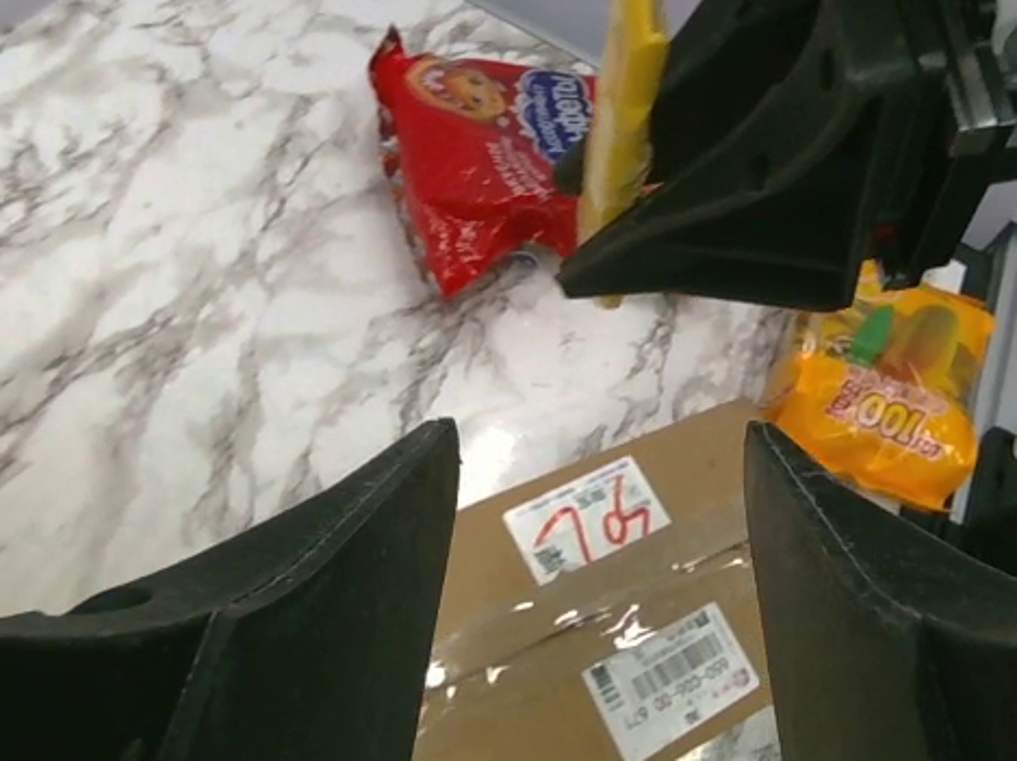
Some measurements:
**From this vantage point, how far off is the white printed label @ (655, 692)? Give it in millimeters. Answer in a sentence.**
Looking through the camera, the white printed label @ (655, 692) is about 391 mm away.

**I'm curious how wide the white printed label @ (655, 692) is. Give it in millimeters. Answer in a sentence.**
The span of the white printed label @ (655, 692) from edge to edge is 45 mm.

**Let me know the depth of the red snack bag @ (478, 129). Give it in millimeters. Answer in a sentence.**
Seen from the camera, the red snack bag @ (478, 129) lies at a depth of 564 mm.

